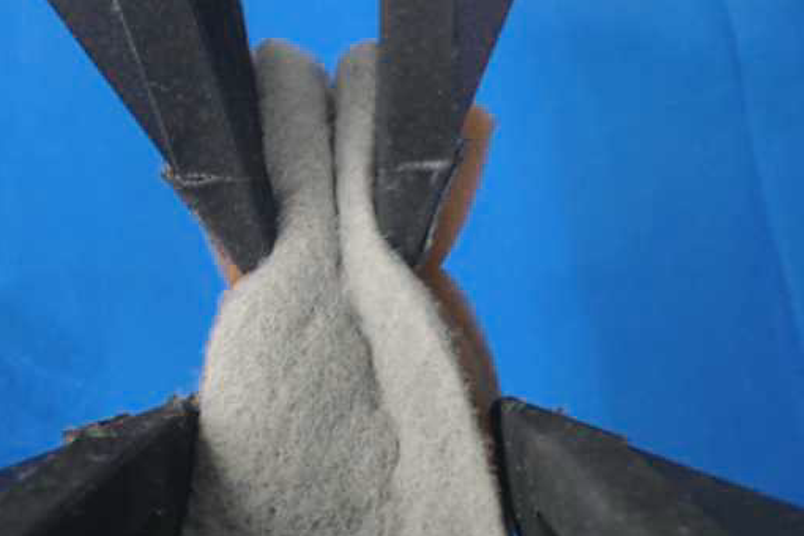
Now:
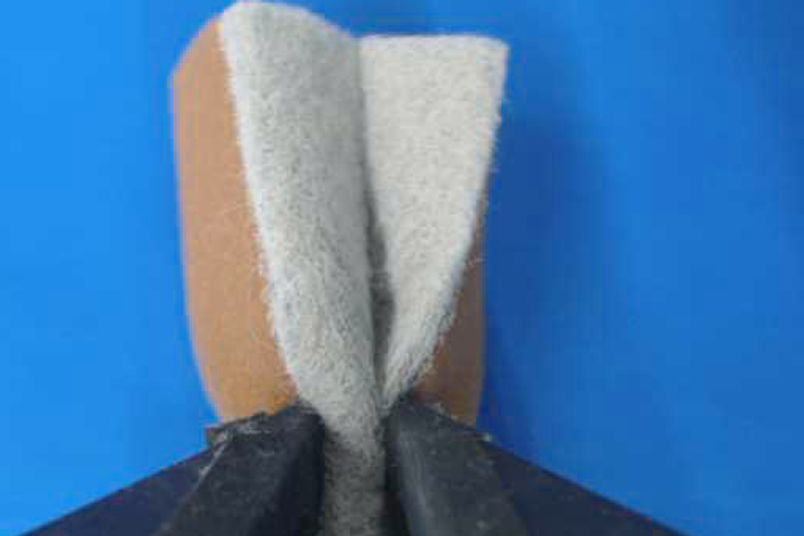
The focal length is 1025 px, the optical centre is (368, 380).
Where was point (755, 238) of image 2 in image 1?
out of view
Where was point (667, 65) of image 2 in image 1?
out of view
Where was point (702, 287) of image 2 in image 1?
out of view
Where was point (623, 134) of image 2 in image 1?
out of view
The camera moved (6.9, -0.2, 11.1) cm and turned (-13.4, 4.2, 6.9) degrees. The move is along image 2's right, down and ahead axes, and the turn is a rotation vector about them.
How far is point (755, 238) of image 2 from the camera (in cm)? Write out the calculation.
In image 1: out of view, so can't triangulate
Depth by eye ~ 20.3 cm
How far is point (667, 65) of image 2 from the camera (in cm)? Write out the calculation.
In image 1: out of view, so can't triangulate
Depth by eye ~ 20.9 cm
